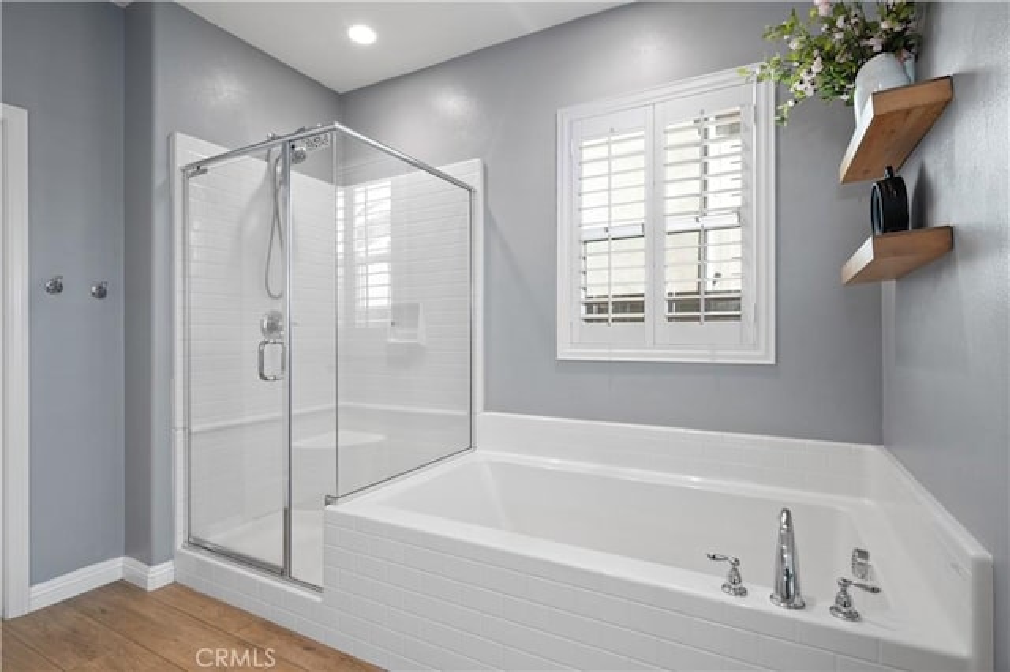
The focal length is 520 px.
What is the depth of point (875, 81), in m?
1.41
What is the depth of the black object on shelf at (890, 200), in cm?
137.8
